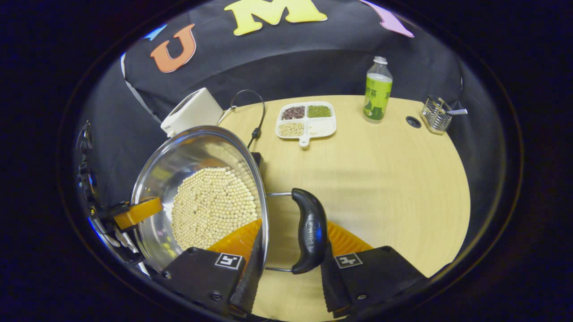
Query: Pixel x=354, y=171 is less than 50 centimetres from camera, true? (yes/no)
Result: yes
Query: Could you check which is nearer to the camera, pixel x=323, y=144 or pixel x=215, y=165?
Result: pixel x=215, y=165
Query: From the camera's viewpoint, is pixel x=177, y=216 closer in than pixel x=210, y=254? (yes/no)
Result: no
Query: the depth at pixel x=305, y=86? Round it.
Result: 51 centimetres
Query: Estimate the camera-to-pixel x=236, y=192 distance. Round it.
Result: 19 centimetres
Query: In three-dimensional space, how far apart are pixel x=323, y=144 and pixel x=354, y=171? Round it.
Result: 8 centimetres
